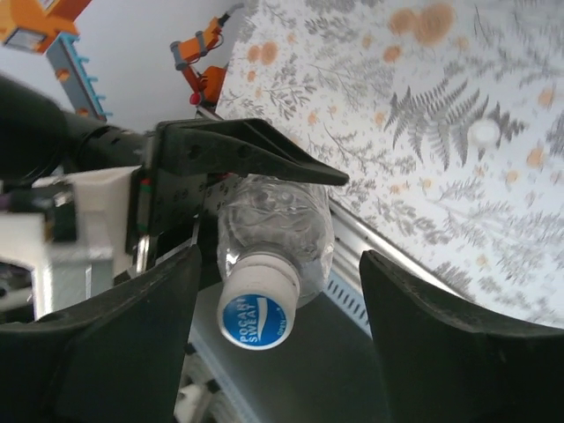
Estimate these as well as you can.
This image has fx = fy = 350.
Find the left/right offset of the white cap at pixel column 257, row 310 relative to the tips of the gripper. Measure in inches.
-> Left 0.3 inches.
